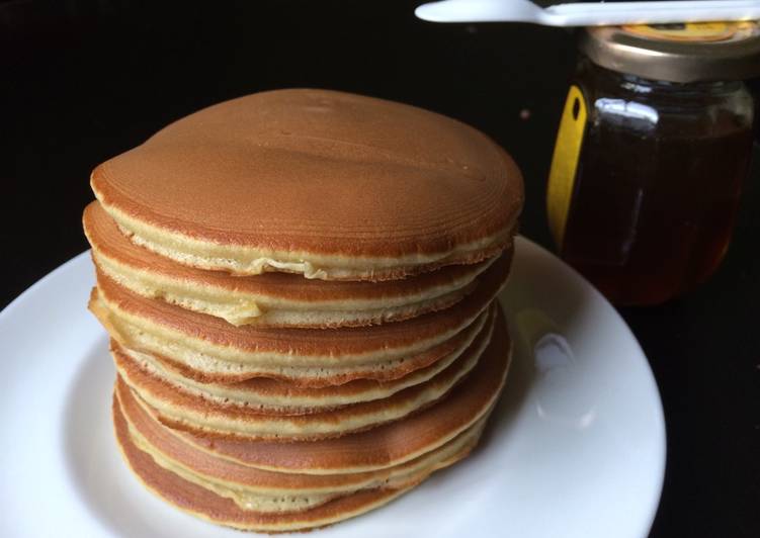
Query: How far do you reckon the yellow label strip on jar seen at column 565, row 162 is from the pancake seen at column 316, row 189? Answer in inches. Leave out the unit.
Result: 5.7
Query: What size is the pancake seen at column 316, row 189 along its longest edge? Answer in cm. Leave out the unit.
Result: 11.6
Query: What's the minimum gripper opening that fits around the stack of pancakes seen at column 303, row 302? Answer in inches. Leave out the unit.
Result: 4.9
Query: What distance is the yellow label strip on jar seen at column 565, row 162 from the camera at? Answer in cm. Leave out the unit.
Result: 42.7
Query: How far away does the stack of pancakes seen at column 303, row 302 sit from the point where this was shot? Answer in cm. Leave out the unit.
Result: 29.8
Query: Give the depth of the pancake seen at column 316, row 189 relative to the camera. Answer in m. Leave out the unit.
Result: 0.310
